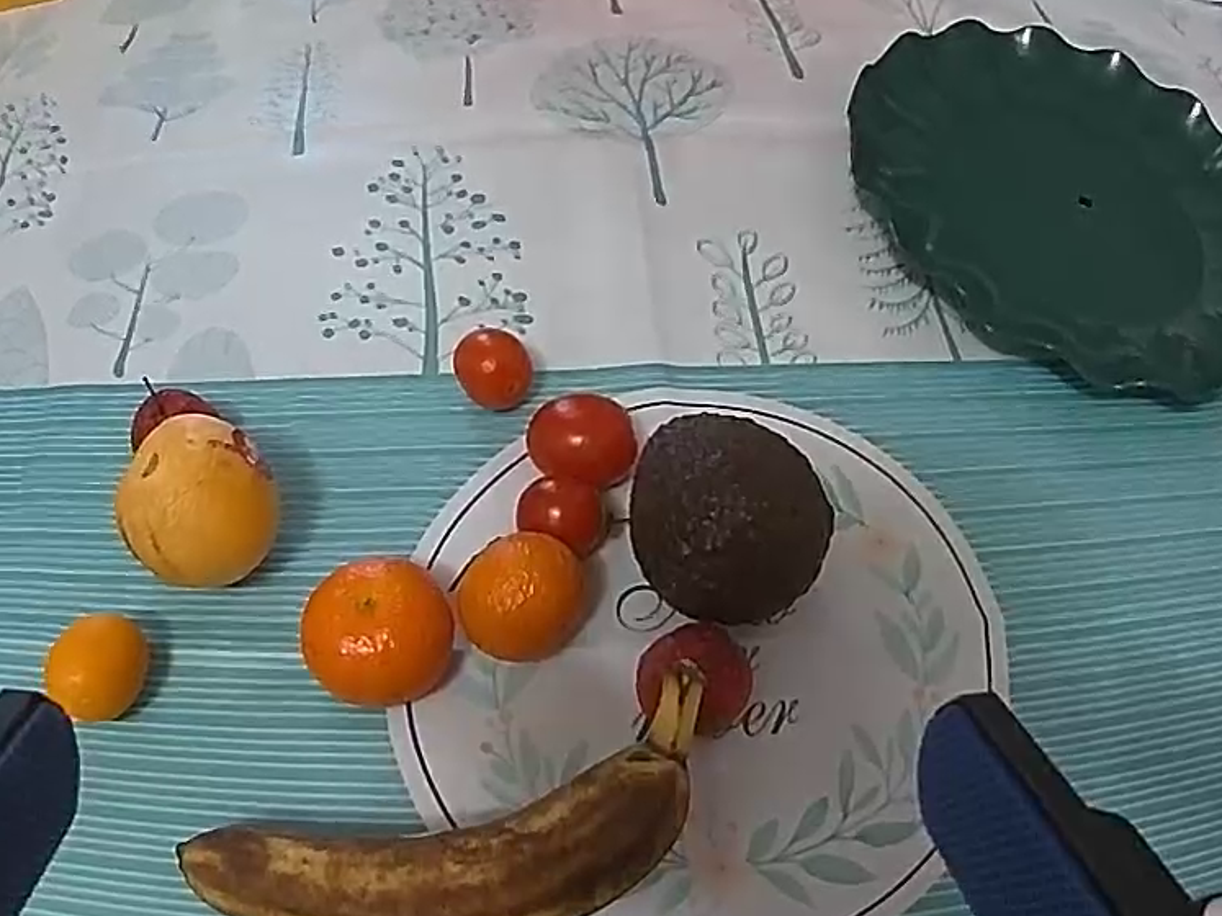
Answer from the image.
If the robot picked up the banana at [452, 892], it would carry it to the dark green scalloped plate at [1069, 197] by moving it to the right in the frame.
direction to move the banana at [452, 892] to reach the avocado at [733, 522], left or right: right
Relative to the banana at [452, 892], the dark green scalloped plate at [1069, 197] in camera depth is farther.
The horizontal direction the banana at [452, 892] must move in the image to reach the white plate at [805, 848] is right.
To be horizontally centred in the photo, the small orange at [378, 633] would need to move right.
The answer for where the banana at [452, 892] is vertically in the image relative to the small orange at [378, 633] is down.
the dark green scalloped plate at [1069, 197] is the destination; in depth from the camera, the white plate at [805, 848] goes farther
The answer for where the banana at [452, 892] is vertically in the image relative to the avocado at [733, 522] is down.
